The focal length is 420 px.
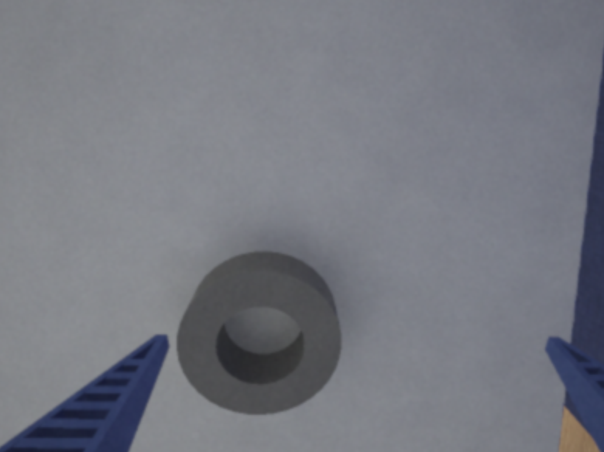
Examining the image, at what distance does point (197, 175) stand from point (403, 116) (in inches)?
3.08

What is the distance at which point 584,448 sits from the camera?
1413 mm

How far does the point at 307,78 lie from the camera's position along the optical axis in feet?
0.472

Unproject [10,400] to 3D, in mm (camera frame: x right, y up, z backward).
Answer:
(-118, -70, -180)

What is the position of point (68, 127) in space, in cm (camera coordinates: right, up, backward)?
(-8.0, 3.4, -14.8)

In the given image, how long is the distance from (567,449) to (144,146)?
1.783 m

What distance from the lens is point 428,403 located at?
0.188 m

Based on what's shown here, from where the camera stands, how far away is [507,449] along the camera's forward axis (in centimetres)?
19.7

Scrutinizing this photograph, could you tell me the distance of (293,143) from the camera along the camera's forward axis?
151 mm

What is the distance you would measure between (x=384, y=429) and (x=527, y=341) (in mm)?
75

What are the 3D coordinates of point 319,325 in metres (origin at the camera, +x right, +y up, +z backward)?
(0.007, -0.036, -0.152)

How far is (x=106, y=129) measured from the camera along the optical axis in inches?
5.83

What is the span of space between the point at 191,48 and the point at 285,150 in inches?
1.83

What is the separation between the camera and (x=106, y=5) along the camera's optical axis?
13.6 centimetres

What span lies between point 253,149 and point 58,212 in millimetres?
74

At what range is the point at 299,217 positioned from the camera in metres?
0.160

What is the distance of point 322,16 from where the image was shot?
13.8 centimetres
